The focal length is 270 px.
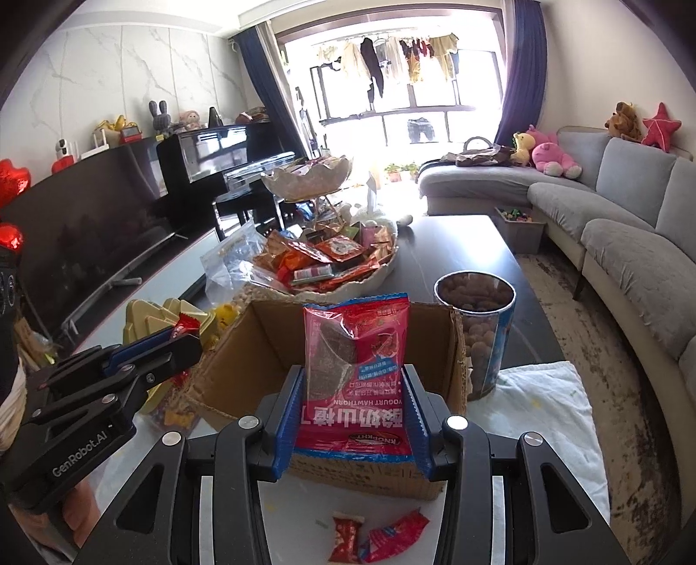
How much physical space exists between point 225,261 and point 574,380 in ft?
2.158

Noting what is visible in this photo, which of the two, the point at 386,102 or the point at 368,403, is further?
the point at 386,102

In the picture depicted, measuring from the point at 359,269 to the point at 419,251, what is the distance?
1.019ft

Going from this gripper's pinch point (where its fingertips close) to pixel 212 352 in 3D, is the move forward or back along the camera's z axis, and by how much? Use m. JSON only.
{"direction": "forward", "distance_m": 0.112}

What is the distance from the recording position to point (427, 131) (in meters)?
3.296

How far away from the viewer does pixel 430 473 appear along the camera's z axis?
63 millimetres

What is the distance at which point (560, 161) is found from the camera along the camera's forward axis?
1.347m

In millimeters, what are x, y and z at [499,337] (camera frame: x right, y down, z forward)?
(159, 42, 256)

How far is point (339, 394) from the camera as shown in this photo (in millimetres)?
110

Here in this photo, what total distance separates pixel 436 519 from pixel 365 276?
0.354 meters

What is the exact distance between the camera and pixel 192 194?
1.419 m

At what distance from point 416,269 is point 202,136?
1.793 meters

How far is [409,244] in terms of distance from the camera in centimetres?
72.6

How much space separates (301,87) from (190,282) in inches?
135.00

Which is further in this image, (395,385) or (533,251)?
(533,251)

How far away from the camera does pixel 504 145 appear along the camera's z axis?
186.4 centimetres

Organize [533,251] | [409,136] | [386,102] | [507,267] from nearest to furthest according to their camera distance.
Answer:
[507,267] → [533,251] → [386,102] → [409,136]

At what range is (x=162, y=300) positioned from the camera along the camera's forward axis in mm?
1146

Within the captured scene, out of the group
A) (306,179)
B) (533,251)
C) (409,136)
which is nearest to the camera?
(306,179)

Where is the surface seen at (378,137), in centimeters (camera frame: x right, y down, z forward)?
(40.1, -242.8, 347.5)

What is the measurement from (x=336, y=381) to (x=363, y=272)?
314 mm

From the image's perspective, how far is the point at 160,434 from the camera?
0.307m

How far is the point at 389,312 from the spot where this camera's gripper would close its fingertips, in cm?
3.5

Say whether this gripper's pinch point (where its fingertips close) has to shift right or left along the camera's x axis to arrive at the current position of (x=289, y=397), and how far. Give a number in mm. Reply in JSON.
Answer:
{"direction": "left", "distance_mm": 24}

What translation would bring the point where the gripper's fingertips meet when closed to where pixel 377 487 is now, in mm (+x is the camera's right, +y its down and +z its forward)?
(23, 135, 71)

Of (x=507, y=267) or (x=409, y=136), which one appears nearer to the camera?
(x=507, y=267)

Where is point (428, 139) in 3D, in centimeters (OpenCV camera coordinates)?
(113.6, -237.6, 336.8)
